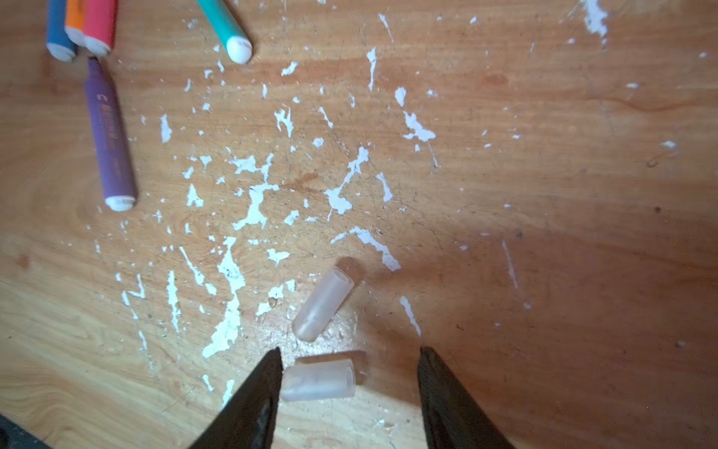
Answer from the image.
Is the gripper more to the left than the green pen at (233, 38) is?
no
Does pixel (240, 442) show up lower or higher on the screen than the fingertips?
lower
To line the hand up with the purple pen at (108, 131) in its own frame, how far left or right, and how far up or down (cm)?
left 17cm, then up 6cm
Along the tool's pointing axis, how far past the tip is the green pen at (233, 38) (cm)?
12cm
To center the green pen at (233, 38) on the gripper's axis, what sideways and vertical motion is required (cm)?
left 7cm, then up 11cm
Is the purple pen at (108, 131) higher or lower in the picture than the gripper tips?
higher
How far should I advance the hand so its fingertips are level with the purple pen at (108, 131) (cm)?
13cm
